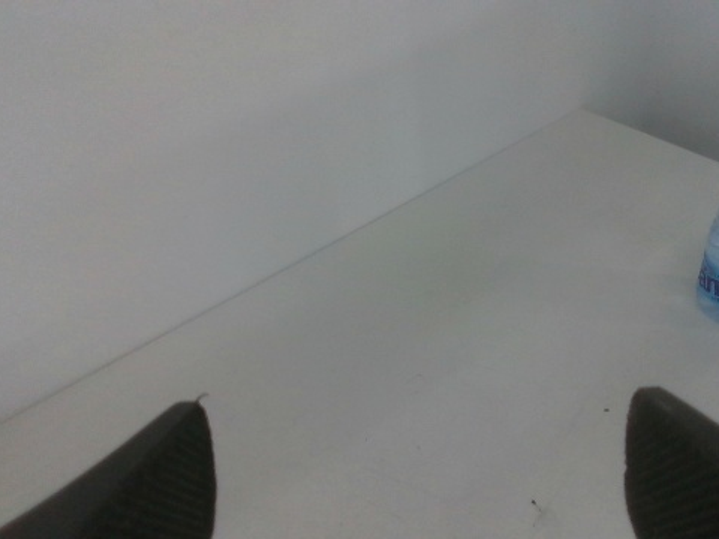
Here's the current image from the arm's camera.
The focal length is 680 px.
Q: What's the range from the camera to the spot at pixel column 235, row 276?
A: 70.9 cm
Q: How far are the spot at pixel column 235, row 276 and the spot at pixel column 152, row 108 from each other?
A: 20.4 cm
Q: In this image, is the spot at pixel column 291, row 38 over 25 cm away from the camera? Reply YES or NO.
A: YES
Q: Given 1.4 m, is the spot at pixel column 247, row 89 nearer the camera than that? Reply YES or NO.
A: YES
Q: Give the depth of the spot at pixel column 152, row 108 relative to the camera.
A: 56.5 cm
